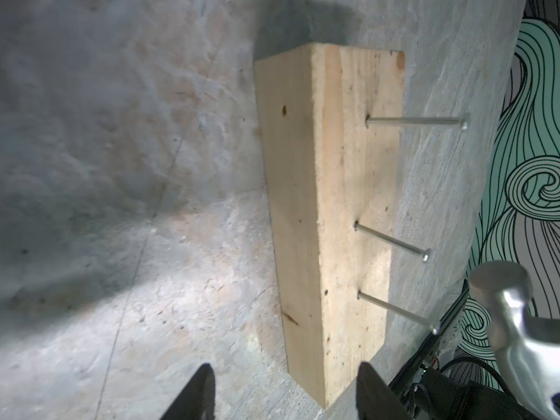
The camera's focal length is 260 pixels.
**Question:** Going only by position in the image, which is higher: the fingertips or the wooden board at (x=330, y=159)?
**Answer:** The wooden board at (x=330, y=159)

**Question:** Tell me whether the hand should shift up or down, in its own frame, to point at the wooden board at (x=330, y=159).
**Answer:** Up

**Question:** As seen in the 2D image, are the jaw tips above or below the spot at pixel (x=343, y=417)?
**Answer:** Above

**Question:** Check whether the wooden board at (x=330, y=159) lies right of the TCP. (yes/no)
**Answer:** Yes

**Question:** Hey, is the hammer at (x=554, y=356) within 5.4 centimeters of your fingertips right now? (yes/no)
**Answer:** No

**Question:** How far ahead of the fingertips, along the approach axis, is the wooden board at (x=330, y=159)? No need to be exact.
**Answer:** 0.06 meters

